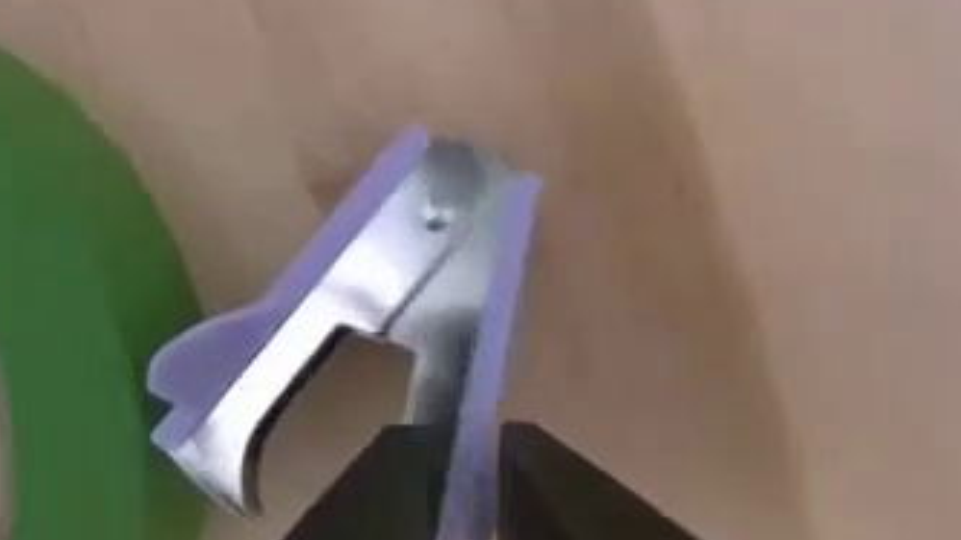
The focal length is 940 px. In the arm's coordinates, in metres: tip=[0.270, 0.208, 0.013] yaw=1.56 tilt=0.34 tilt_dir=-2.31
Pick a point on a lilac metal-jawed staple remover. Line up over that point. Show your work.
Lilac metal-jawed staple remover: at (376, 313)
Going straight down, the gripper lands at: (488, 417)
Error right in the image: about -0.012 m
Error up in the image: about 0.017 m
Image right, in the arm's axes = (cos(yaw), sin(yaw)) = (cos(1.56), sin(1.56)) = (0.011, 1.000)
Image up, in the arm's axes = (-sin(yaw), cos(yaw)) = (-1.000, 0.011)
Move = error right * image right + error up * image up = -0.012 * (0.011, 1.000) + 0.017 * (-1.000, 0.011) = (-0.017, -0.012) m
New position = tip + move = (0.270, 0.208) + (-0.017, -0.012) = (0.253, 0.196) m
Distance to move = sqrt((-0.017)^2 + (-0.012)^2) = 0.021 m
Lined up already (within 0.02 m)? 0.021 >= 0.02, so no
